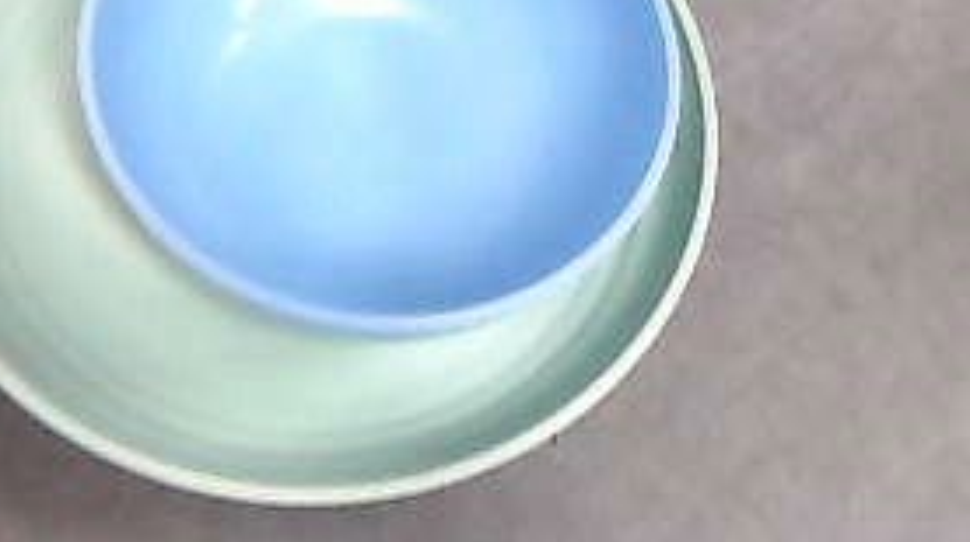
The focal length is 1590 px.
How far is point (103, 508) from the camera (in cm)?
35.6
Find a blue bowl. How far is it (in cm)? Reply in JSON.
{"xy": [379, 54], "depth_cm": 40.6}
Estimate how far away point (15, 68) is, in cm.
35.8
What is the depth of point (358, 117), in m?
0.394
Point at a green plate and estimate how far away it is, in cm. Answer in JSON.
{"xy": [215, 396], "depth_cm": 33.5}
